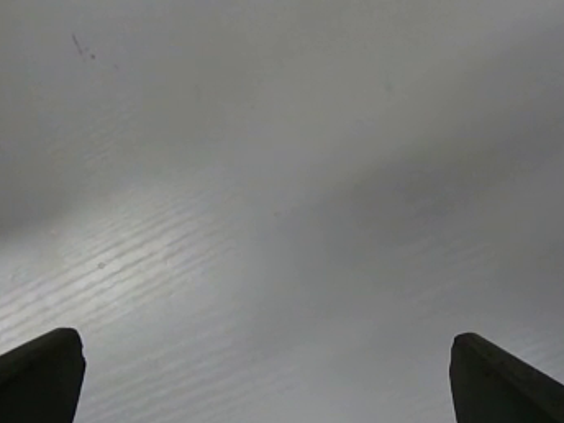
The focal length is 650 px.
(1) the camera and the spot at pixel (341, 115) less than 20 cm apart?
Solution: No.
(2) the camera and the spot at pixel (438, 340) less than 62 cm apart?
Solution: Yes.
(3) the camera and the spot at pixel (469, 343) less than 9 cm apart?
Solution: No.
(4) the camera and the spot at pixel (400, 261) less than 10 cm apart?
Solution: No.
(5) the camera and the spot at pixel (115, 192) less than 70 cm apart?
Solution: Yes.
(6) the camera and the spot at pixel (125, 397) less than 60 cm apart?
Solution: Yes.
